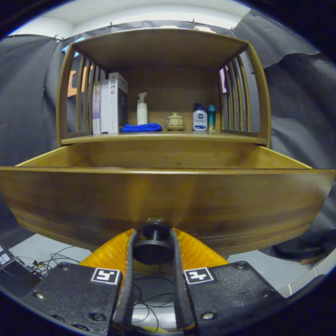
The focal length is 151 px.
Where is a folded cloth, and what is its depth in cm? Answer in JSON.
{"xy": [141, 127], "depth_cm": 51.9}
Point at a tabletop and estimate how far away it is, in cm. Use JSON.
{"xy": [163, 138], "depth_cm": 32.6}
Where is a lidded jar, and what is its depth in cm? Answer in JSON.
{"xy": [174, 121], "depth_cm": 56.7}
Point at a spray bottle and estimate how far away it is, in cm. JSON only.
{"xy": [142, 108], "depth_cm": 58.5}
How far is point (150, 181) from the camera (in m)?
0.13
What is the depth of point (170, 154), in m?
0.36
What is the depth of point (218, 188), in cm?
12.7
